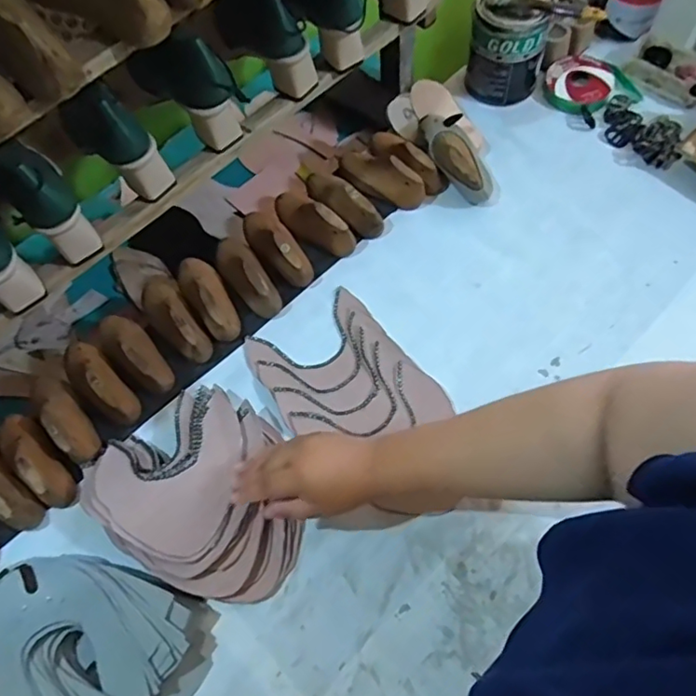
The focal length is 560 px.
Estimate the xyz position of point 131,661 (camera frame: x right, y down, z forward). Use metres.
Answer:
(-0.215, 0.312, 0.556)

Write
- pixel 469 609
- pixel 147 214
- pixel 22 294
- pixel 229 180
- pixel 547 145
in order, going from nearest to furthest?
pixel 469 609
pixel 22 294
pixel 147 214
pixel 547 145
pixel 229 180

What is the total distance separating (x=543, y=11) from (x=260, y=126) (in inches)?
16.20

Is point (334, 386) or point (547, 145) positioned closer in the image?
point (334, 386)

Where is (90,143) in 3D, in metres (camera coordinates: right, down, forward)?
(-0.293, -0.234, 0.655)

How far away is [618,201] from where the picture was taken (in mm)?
782

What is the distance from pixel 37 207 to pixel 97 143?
108 mm

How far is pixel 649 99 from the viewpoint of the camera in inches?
32.91

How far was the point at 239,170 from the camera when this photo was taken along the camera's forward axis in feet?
3.374

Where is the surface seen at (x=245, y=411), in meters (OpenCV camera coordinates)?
(-0.118, 0.074, 0.651)

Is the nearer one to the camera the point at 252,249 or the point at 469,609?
the point at 469,609

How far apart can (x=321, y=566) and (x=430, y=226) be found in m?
0.467

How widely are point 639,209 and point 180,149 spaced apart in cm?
80.7

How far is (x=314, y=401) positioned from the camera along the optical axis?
688mm

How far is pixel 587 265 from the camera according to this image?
749mm

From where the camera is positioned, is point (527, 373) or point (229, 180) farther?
point (229, 180)

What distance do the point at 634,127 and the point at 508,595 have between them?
66.6cm

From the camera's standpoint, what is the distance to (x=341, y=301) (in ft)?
2.449

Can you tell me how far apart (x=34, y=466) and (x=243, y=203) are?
1.822 feet

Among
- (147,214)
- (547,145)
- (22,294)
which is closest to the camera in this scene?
(22,294)

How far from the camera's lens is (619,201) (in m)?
0.781

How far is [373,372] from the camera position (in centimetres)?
69.7

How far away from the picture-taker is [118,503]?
59.8 cm
